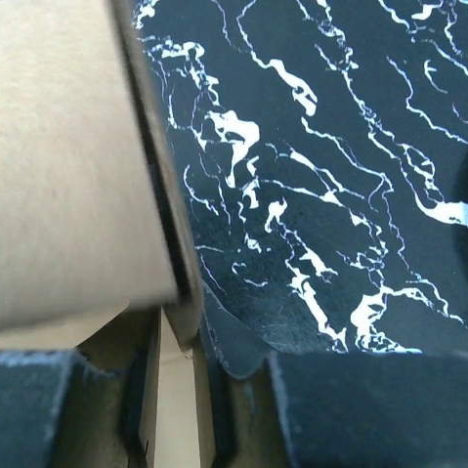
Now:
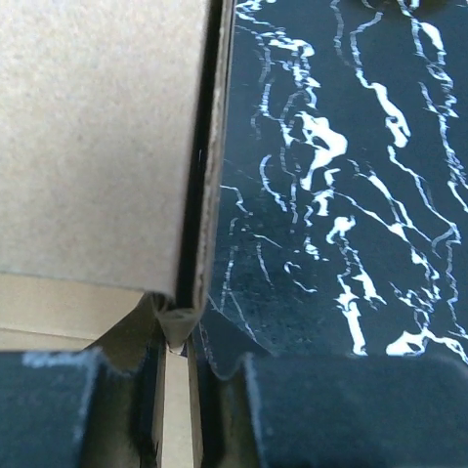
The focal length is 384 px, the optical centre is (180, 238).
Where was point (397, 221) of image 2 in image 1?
[328, 189]
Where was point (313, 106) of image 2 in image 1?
[217, 103]
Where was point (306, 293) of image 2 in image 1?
[258, 288]
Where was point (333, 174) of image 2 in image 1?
[254, 163]
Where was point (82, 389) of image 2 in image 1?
on the gripper
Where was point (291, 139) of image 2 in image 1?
[205, 142]
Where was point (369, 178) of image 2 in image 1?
[291, 155]
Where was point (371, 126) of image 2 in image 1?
[279, 104]
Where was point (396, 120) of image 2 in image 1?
[301, 90]
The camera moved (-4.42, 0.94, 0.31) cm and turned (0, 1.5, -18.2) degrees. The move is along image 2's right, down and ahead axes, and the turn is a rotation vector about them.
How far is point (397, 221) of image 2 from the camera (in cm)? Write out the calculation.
Same point in image 1: (328, 189)
Lens distortion: small
Corrected for the turn = (328, 189) rotated by (0, -1.5, 18.2) degrees = (325, 236)
Disparity in x = 325 - 397 = -72 px
Pixels from centre = 325 - 180 = 145 px
Depth = (focal length × move right - pixels from centre × move ahead) / disparity = (384 × (-4.42) - 145 × 0.31) / (-72) = (-1697.28 - 44.95) / (-72) = -1742.23 / (-72) = 24.2 cm
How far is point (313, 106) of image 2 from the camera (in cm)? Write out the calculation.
Same point in image 1: (217, 103)
Lens distortion: small
Corrected for the turn = (217, 103) rotated by (0, -1.5, 18.2) degrees = (247, 120)
Disparity in x = 247 - 313 = -66 px
Pixels from centre = 247 - 180 = 67 px
Depth = (focal length × move right - pixels from centre × move ahead) / disparity = (384 × (-4.42) - 67 × 0.31) / (-66) = (-1697.28 - 20.77) / (-66) = -1718.05 / (-66) = 26.0 cm
